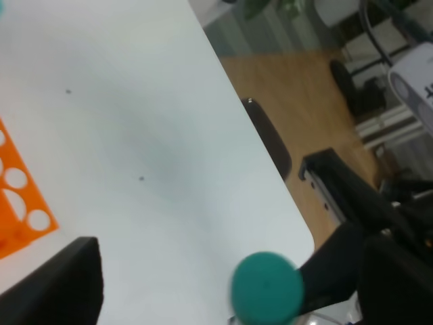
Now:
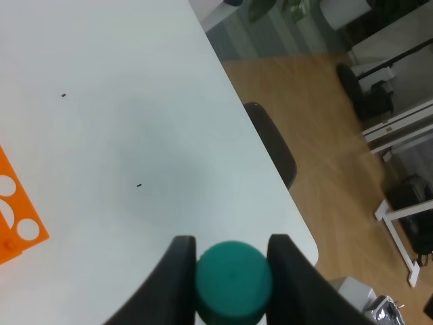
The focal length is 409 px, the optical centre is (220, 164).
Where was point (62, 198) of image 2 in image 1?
[69, 191]
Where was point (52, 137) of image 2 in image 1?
[58, 131]
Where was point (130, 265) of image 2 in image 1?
[134, 255]
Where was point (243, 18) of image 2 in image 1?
[238, 16]
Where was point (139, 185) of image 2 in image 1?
[142, 178]
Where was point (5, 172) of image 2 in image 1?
[16, 165]
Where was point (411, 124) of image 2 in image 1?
[403, 120]
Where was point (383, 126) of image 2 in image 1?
[376, 122]
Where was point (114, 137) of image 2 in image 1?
[117, 132]
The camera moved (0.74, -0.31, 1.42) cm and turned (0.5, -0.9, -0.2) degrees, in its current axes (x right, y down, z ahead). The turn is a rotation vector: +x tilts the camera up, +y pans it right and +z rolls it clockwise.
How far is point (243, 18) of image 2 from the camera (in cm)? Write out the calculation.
In image 1: (238, 16)
Lens distortion: small
Without the rotation = (238, 16) rotated by (-0.5, 0.9, 0.2) degrees = (245, 20)
Parallax in x = 245 − 243 = 2 px, too small to triangulate
Depth ≈ 275.0 cm
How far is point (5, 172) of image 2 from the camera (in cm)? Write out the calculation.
In image 1: (16, 165)
Lens distortion: small
Without the rotation = (16, 165) rotated by (-0.5, 0.9, 0.2) degrees = (24, 168)
Parallax in x = 24 − 5 = 19 px
Pixels from centre = 24 − 220 = -196 px
Depth = (focal length × move right − pixels from centre × move ahead) ÷ parallax = (409 × 0.74 − (-196) × 1.42) ÷ 19 = (302.66 − (-278.32)) ÷ 19 = 580.98 ÷ 19 = 30.6 cm
